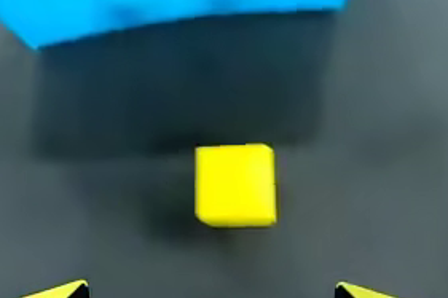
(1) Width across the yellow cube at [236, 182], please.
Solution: The real-world width of the yellow cube at [236, 182] is close to 33mm.
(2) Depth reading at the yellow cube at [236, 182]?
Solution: The yellow cube at [236, 182] lies at roughly 136mm from the camera.
